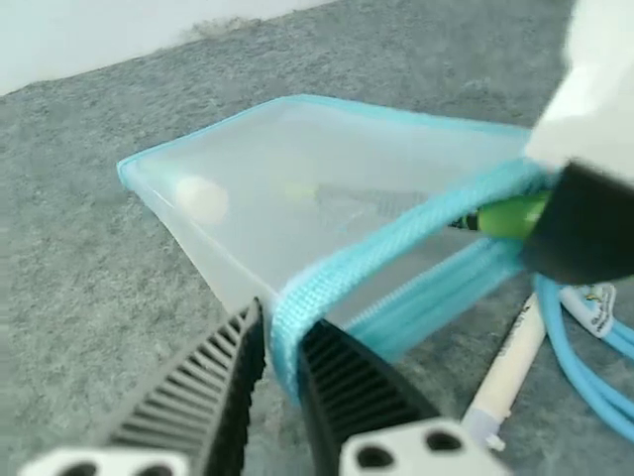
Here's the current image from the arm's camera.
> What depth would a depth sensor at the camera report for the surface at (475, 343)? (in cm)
19.3 centimetres
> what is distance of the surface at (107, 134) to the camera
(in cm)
32.6 centimetres
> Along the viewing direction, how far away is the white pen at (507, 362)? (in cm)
18.0 centimetres
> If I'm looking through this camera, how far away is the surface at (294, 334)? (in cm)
10.8 centimetres
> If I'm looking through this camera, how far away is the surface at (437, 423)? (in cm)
7.9 centimetres
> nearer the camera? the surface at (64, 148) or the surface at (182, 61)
The surface at (64, 148)
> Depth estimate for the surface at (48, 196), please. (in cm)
29.1 centimetres
